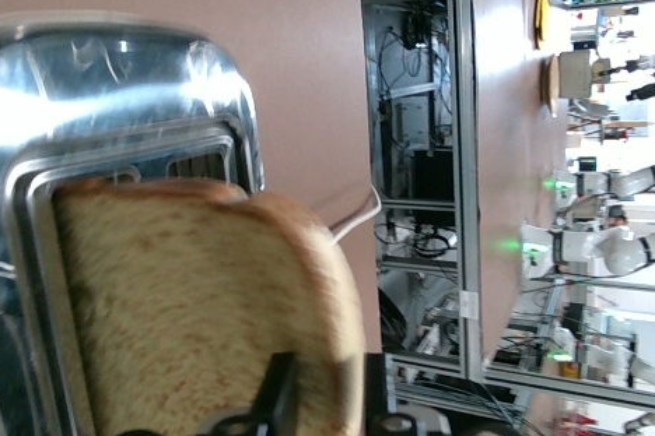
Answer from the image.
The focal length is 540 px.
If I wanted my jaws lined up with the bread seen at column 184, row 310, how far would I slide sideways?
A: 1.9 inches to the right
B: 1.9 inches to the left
B
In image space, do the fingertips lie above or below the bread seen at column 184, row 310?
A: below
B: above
A
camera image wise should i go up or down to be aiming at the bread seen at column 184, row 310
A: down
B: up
B
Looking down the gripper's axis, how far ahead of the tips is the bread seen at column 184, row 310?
0.4 inches
